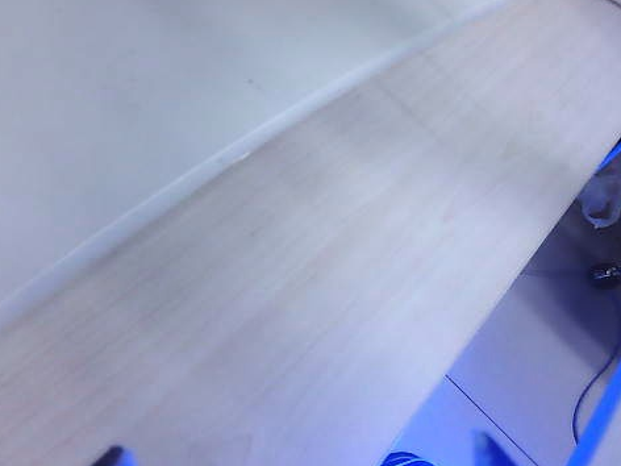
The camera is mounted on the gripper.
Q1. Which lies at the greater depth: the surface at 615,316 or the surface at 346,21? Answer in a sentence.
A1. Of the two, the surface at 615,316 and the surface at 346,21, the farther is the surface at 615,316.

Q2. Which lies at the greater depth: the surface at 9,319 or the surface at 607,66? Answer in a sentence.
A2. Of the two, the surface at 9,319 and the surface at 607,66, the farther is the surface at 607,66.

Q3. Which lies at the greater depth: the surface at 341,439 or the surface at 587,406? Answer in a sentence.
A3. Of the two, the surface at 341,439 and the surface at 587,406, the farther is the surface at 587,406.

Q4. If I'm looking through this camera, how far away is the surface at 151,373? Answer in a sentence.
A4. The surface at 151,373 appears at a camera distance of 0.283 m.

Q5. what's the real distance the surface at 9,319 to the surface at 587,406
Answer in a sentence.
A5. The surface at 9,319 and the surface at 587,406 are 1.201 m apart.

